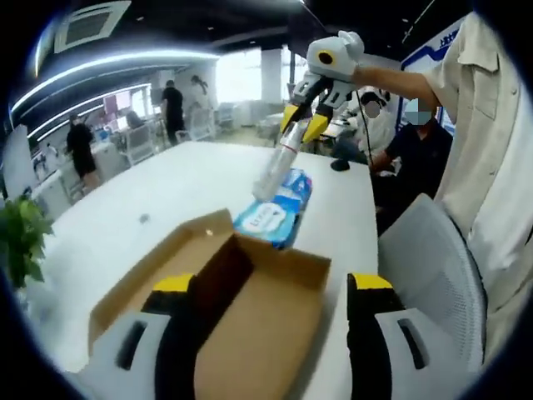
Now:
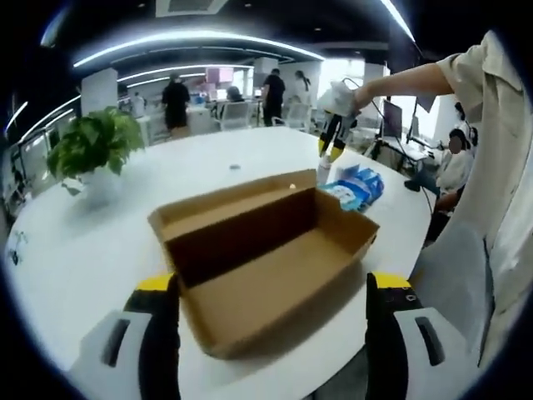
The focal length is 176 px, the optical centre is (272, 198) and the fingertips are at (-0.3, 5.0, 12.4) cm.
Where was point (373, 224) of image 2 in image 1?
[323, 257]
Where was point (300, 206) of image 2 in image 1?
[228, 261]
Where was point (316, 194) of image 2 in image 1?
[240, 239]
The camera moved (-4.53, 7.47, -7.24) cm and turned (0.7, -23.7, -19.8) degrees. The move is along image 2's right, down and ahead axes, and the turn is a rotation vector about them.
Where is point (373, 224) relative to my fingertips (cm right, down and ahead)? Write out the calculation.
Same point in image 1: (323, 257)
Lens distortion: large, but it has little effect on this depth
Corrected for the turn = (323, 257) rotated by (-0.7, 23.7, 19.8) degrees = (385, 303)
Shift in y = 303 - 224 = 79 px
Pixels from centre = 303 - 198 = 105 px
Depth = (focal length · move down - pixels from centre · move ahead) / shift = (176 · 7.47 - 105 · (-7.24)) / 79 = (1314.72 - (-760.2)) / 79 = 2074.92 / 79 = 26.3 cm
Right of the camera ≈ 17.1 cm
Down from the camera ≈ 4.4 cm
From the fingertips = (right, down, depth) - fingertips = (17.1, 4.4, 26.3) - (-0.3, 5.0, 12.4) = (17.4, -0.6, 13.9) cm
Between the fingers? no
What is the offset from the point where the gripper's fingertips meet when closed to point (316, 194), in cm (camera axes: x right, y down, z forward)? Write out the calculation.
Same point in image 1: (240, 239)
Lens distortion: small
Corrected for the turn = (240, 239) rotated by (-0.7, 23.7, 19.8) degrees = (300, 240)
Shift in y = 240 - 194 = 46 px
Pixels from centre = 240 - 198 = 42 px
Depth = (focal length · move down - pixels from centre · move ahead) / shift = (176 · 7.47 - 42 · (-7.24)) / 46 = (1314.72 - (-304.08)) / 46 = 1618.8 / 46 = 35.2 cm
Right of the camera = (x - centre x) · depth / focal length = (316 - 272) · 35.2 / 176 = 8.8 cm
Down from the camera = (y - centre y) · depth / focal length = (194 - 198) · 35.2 / 176 = -0.8 cm
From the fingertips = (right, down, depth) - fingertips = (8.8, -0.8, 35.2) - (-0.3, 5.0, 12.4) = (9.1, -5.8, 22.8) cm
Between the fingers? no
